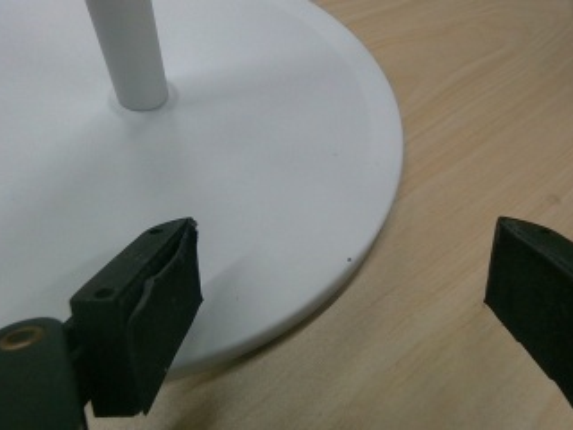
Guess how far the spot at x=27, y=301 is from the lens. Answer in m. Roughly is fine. 0.11 m.
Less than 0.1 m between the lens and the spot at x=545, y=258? Yes.
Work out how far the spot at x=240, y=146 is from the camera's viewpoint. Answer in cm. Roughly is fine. 15 cm.
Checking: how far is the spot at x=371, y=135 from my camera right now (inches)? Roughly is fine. 6 in.
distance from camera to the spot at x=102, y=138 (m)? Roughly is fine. 0.14 m.
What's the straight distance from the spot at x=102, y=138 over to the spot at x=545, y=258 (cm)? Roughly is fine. 14 cm.
